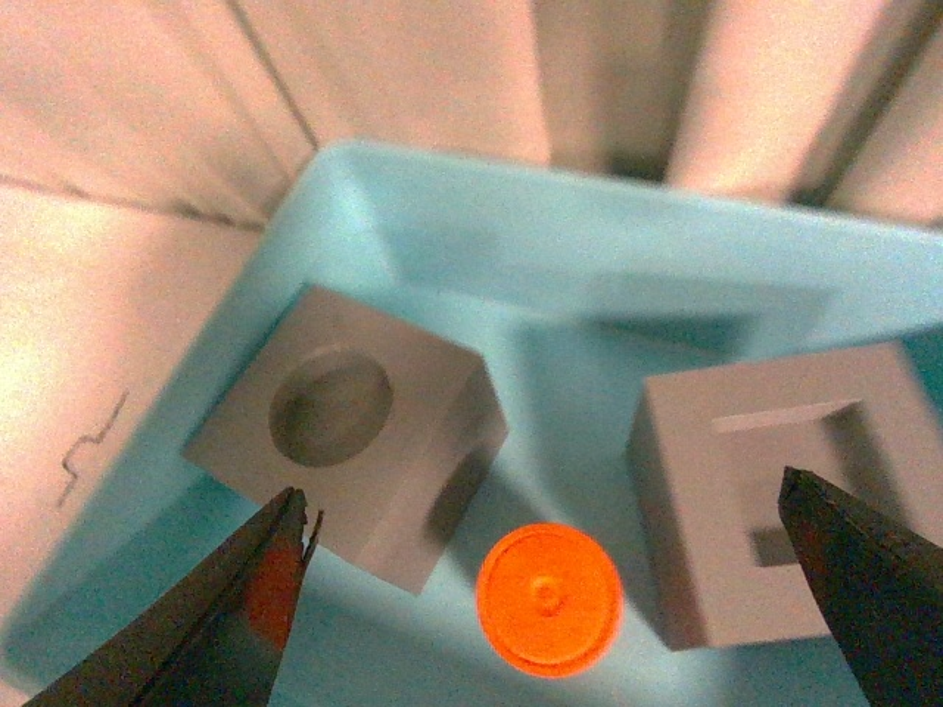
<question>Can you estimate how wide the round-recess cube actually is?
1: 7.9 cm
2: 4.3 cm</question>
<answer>1</answer>
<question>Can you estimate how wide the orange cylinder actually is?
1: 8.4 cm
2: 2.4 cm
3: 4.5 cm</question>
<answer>3</answer>
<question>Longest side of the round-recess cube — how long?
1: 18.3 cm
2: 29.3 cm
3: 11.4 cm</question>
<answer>3</answer>
